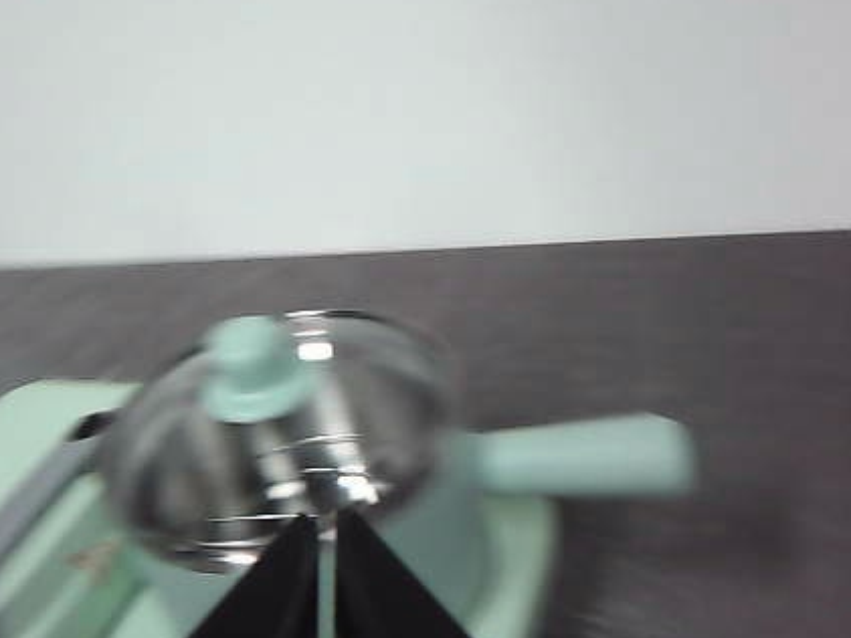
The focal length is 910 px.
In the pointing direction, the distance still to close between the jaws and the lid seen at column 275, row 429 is 225 mm.
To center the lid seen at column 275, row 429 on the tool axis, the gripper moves 19 mm left and 102 mm down.
